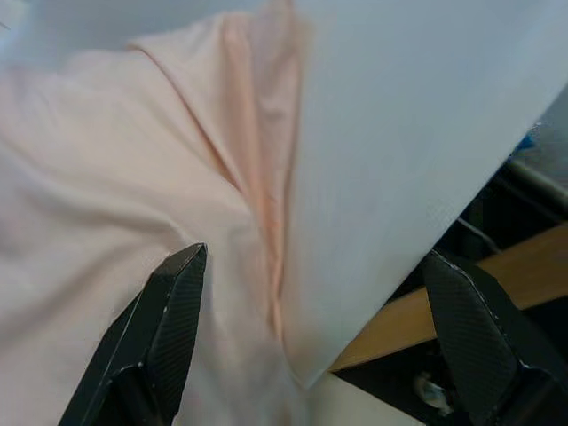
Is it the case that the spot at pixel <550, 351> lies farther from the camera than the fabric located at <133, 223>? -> no
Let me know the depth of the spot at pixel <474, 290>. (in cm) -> 8.5 cm
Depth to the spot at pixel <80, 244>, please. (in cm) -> 12.3 cm
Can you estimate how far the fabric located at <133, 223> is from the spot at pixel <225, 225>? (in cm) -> 3.5 cm
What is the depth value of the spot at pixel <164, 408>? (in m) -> 0.076 m
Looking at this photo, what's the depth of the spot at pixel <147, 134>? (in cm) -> 14.6 cm
